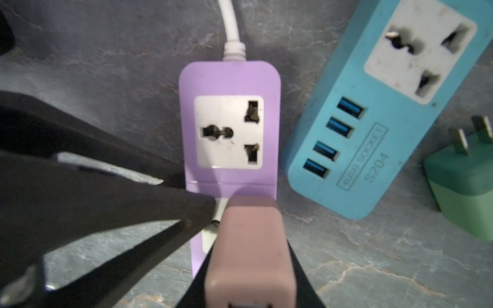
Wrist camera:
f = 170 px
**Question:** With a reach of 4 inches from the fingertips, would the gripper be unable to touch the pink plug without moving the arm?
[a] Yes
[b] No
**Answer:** [b]

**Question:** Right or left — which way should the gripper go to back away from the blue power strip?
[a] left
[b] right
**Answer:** [a]

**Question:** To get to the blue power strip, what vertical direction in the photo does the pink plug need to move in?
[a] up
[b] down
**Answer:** [a]

